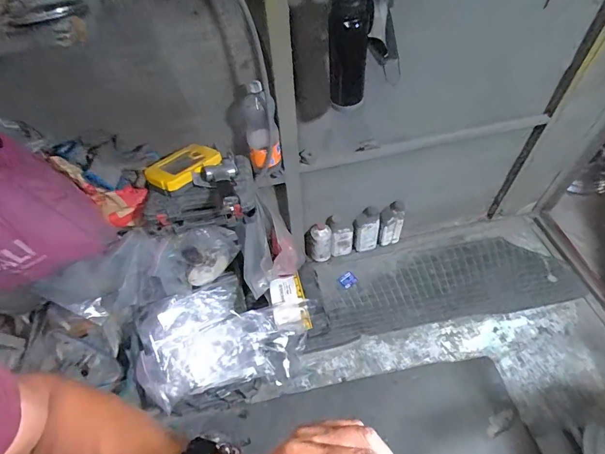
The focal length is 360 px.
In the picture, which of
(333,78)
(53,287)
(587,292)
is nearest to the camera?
(333,78)

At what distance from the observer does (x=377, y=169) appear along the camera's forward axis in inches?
47.18

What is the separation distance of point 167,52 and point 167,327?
2.558ft

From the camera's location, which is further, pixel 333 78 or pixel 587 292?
pixel 587 292

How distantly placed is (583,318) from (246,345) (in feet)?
3.871

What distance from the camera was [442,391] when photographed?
1.190 meters

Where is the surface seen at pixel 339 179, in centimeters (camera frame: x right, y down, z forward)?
(12.4, -16.1, 120.3)

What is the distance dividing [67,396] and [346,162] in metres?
0.955

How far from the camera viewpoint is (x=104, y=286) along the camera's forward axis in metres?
1.051

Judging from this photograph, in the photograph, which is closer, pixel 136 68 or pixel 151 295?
pixel 136 68

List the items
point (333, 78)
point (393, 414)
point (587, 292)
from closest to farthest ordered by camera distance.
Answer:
point (333, 78), point (393, 414), point (587, 292)

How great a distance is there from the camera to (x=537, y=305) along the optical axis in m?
1.319

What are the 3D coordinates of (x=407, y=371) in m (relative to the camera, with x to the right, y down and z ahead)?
(0.364, 0.501, 1.234)

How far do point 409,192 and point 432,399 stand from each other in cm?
72.2

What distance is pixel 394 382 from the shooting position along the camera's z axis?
1226 millimetres

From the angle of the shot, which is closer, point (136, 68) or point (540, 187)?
point (136, 68)

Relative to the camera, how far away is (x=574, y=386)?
3.707 feet

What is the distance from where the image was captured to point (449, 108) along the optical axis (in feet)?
3.557

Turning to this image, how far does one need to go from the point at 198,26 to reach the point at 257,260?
0.671 m

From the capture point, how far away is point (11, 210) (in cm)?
74.3

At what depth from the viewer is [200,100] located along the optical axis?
1108 millimetres

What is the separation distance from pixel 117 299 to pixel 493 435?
122.0 centimetres

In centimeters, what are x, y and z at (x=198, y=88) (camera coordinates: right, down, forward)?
(-30.9, -40.9, 105.2)
